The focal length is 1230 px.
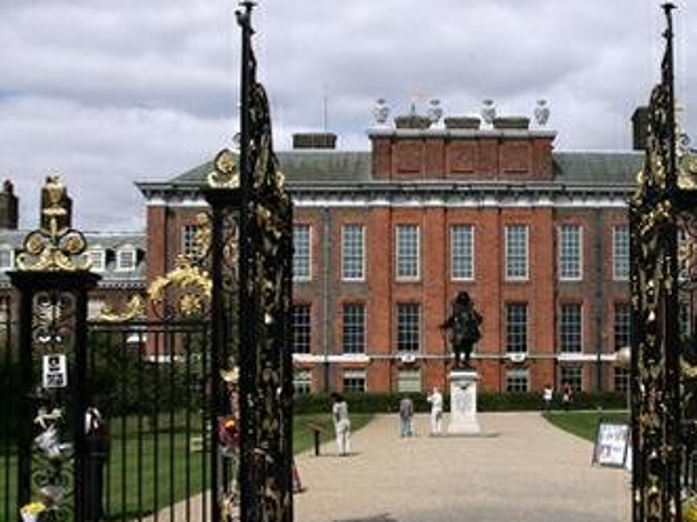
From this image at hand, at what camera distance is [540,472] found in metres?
18.8

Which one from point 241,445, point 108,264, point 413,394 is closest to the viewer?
point 241,445

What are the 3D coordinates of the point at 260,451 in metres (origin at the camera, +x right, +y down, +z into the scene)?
(-0.65, 1.42, 9.24)

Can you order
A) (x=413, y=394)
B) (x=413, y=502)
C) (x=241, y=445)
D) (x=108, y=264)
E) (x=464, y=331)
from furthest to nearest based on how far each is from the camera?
(x=108, y=264) > (x=413, y=394) > (x=464, y=331) > (x=413, y=502) > (x=241, y=445)

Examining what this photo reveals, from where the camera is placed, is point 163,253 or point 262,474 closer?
point 262,474

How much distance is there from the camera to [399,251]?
53550 millimetres

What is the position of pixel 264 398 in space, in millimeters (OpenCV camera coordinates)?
(-640, 1060, 9532)

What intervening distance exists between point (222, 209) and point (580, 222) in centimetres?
4419

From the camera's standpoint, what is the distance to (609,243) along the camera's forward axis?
52.9 meters

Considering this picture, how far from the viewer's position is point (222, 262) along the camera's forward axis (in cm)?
1006

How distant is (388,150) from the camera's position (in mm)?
53694

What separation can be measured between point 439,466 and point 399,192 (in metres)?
33.2

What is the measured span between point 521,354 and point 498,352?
100 centimetres

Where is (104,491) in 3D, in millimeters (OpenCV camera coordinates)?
(-2248, 2139, 11607)

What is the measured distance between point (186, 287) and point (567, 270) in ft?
144

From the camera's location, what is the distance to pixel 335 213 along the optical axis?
175 feet

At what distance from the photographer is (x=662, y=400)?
357 inches

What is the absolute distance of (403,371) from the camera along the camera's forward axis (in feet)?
174

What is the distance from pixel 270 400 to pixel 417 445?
58.1 feet

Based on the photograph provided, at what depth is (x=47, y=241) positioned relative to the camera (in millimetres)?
10305

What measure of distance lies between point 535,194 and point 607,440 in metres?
33.6

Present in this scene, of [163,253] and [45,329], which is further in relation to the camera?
[163,253]

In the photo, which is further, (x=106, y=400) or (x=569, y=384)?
(x=569, y=384)
